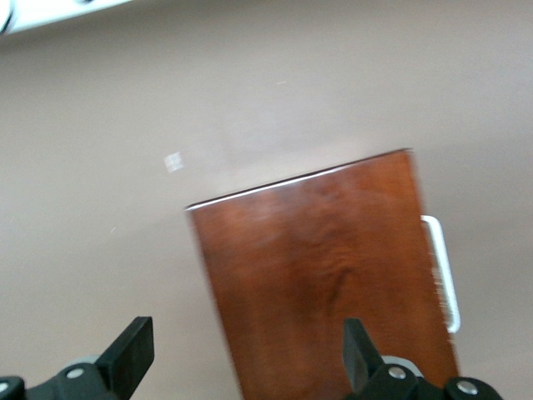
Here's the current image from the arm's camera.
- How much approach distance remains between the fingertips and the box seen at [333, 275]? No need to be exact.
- approx. 8 inches
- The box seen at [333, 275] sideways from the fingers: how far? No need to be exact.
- right: 3 inches
